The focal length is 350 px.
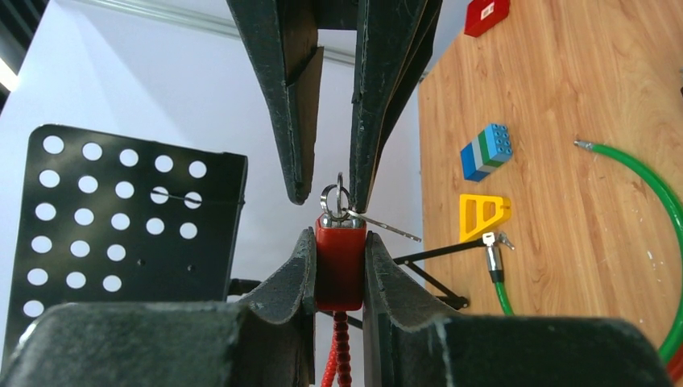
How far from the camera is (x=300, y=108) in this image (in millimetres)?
117

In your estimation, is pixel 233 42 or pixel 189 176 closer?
pixel 189 176

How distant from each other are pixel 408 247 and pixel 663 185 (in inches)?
21.67

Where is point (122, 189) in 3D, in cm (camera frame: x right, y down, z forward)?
(-29.6, -0.9, 45.2)

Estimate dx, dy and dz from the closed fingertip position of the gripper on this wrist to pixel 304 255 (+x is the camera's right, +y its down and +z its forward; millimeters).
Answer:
(-13, 2, -35)

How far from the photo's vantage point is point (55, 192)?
435 millimetres

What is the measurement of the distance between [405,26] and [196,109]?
83.3cm

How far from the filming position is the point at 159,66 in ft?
2.71

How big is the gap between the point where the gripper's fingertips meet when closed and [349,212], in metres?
0.03

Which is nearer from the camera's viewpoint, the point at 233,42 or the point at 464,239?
the point at 464,239

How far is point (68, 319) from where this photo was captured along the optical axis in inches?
1.33

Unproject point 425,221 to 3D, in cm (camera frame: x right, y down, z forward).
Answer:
(19.0, 6.0, 85.3)

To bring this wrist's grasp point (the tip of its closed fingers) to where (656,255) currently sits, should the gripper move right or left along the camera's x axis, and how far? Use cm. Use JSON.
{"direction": "right", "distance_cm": 32.1}

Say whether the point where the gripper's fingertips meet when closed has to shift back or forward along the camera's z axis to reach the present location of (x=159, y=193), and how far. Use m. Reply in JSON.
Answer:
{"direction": "forward", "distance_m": 0.313}

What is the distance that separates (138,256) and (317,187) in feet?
1.47

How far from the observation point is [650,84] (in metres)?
0.39

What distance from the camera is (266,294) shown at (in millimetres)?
83

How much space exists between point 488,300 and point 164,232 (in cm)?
52.0

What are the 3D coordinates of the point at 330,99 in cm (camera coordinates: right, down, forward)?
(-4.6, -26.1, 93.5)

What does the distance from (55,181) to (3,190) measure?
0.37 meters

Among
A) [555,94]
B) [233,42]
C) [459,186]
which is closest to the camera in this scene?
[555,94]

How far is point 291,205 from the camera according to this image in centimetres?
81.4

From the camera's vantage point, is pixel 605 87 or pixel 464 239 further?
pixel 464 239

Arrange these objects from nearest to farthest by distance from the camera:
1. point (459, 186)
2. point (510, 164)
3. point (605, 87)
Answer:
point (605, 87)
point (510, 164)
point (459, 186)

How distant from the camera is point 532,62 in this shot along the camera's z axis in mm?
569

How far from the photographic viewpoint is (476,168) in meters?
0.63

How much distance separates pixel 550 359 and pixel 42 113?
977mm
